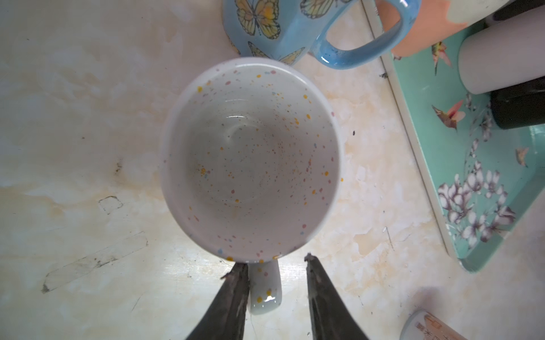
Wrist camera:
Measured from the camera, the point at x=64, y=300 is 0.14 metres away.
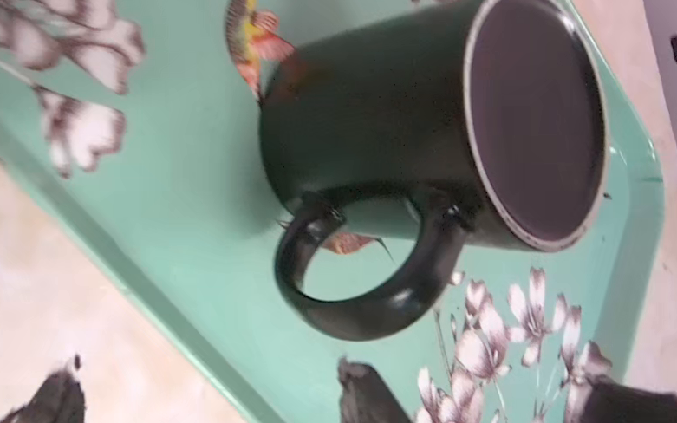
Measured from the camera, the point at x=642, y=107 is 0.50 metres away.
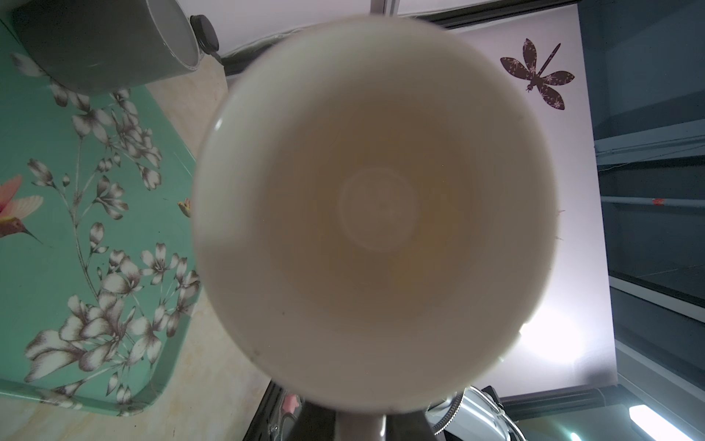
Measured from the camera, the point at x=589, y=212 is 0.68 metres away.
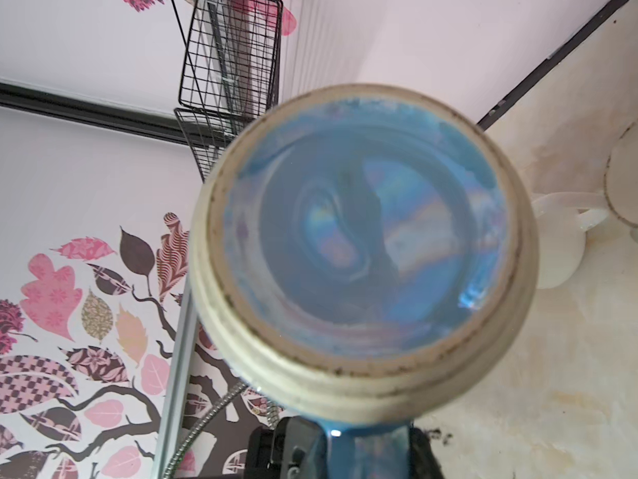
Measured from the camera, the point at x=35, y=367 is 0.65 metres away.
